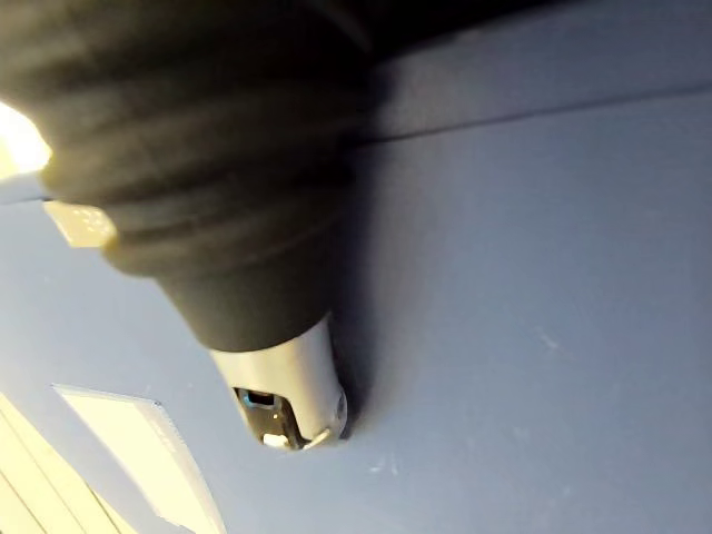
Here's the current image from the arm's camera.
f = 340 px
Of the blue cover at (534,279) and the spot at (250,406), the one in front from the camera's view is the blue cover at (534,279).
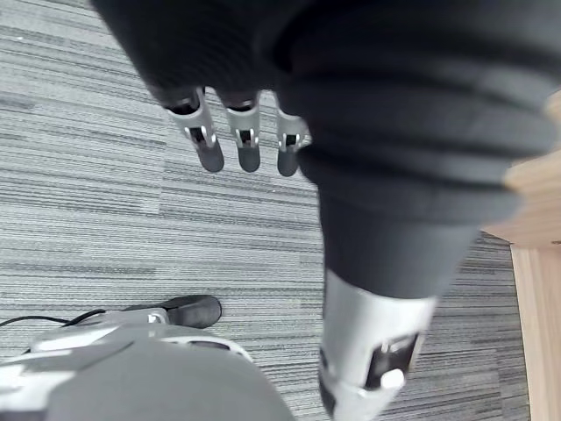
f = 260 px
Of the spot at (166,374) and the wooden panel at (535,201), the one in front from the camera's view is the spot at (166,374).
